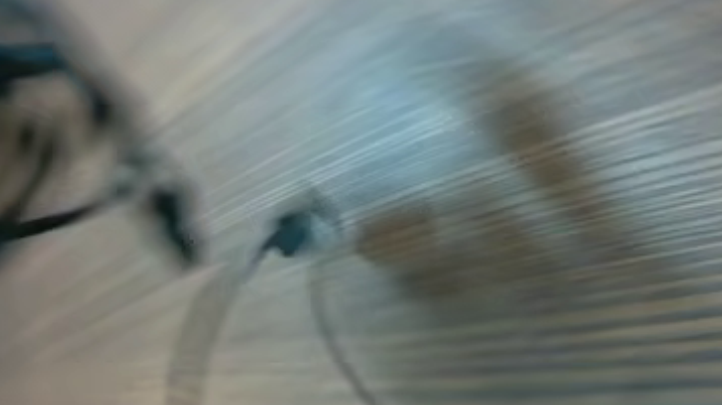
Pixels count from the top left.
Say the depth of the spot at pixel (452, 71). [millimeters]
Maybe 205 mm.
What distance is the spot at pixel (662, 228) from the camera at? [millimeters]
The depth is 153 mm.
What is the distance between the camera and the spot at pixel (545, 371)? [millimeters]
Somewhere near 178 mm.
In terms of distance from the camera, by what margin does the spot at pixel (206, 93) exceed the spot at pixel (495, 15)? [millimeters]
The spot at pixel (206, 93) is 129 mm farther back.
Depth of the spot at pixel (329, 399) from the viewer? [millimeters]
Roughly 251 mm.
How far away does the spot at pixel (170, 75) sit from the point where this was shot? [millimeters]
I'd estimate 350 mm.
